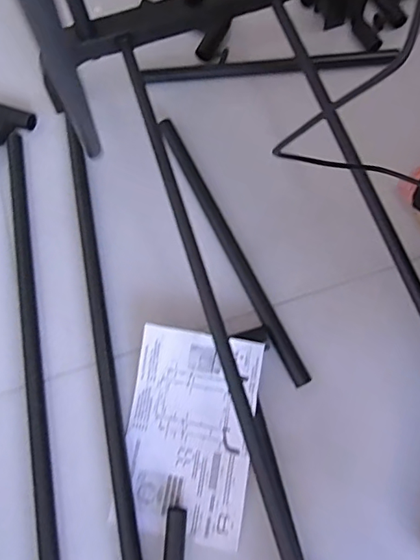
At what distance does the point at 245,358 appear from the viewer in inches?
22.57

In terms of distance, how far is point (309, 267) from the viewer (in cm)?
62.0

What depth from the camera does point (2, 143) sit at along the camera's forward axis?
665 millimetres

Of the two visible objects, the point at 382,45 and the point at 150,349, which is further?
the point at 382,45

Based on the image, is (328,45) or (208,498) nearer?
(208,498)

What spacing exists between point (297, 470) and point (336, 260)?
0.24m

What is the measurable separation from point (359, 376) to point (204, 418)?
0.626 ft

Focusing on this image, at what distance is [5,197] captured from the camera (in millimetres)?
650

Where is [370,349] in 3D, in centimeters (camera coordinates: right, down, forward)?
(19.4, 7.6, 62.0)

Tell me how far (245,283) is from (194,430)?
0.17 meters

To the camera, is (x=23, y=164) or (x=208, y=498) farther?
(x=23, y=164)

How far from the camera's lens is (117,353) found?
1.997 ft

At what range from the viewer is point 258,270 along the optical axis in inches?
24.29

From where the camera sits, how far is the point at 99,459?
617 millimetres

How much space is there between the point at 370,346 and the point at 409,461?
5.18 inches

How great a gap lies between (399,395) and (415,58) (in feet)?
1.65

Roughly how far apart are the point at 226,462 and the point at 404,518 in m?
0.21

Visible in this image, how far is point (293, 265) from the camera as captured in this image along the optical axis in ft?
2.04

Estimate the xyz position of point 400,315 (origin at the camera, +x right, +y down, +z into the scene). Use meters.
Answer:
(0.232, 0.036, 0.616)

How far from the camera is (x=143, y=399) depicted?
1.958 ft

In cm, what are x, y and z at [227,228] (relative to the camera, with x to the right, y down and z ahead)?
(2.3, -7.1, 62.9)
